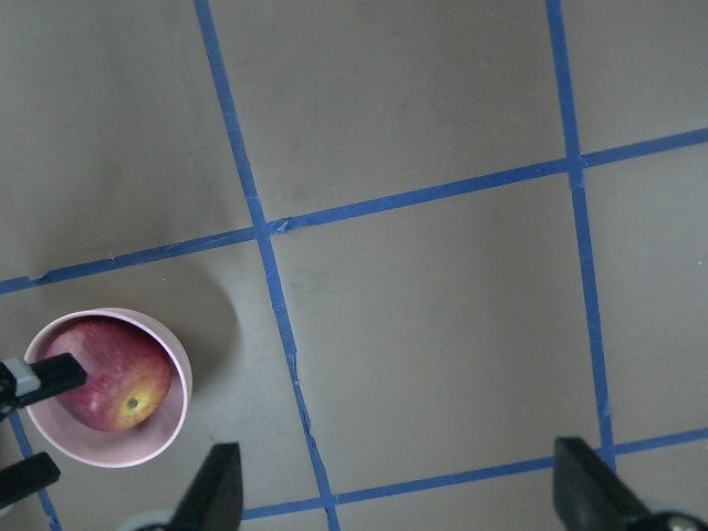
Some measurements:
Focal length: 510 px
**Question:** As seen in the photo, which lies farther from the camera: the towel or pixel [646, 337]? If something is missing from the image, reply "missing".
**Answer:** missing

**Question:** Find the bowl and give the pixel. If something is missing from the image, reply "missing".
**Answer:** [133, 447]

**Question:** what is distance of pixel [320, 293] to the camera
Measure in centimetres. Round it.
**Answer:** From where the picture was taken, pixel [320, 293] is about 40 cm away.

